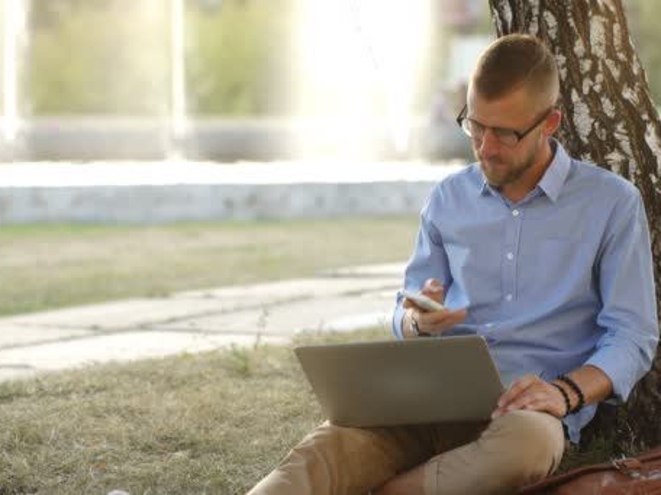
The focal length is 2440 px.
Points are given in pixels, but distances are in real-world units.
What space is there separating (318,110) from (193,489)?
135 ft

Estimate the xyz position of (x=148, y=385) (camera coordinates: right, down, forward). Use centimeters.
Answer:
(-60, 45, 799)

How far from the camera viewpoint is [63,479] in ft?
20.8

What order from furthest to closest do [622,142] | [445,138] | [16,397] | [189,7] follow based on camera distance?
1. [189,7]
2. [445,138]
3. [16,397]
4. [622,142]

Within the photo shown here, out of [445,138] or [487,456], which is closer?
[487,456]

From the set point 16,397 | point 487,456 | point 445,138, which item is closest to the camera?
point 487,456

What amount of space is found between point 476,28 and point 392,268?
141 feet

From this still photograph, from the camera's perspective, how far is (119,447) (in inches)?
266

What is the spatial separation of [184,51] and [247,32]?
1.26 metres

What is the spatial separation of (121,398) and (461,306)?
247 centimetres

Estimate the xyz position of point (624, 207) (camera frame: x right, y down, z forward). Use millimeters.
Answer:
(633, -86, 5251)

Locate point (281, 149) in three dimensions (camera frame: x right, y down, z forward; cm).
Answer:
(-62, -124, 3101)

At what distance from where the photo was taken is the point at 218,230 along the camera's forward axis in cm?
1631

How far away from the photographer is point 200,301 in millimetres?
11331

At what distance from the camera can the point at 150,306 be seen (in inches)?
440

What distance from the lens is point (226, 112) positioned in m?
47.0

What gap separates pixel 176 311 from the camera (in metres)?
10.8

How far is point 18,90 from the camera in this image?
43997 millimetres

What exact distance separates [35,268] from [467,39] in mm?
38805

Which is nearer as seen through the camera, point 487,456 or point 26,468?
point 487,456

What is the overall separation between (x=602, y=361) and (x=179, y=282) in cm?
752

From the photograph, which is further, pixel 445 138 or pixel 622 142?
pixel 445 138

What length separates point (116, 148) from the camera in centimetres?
3041
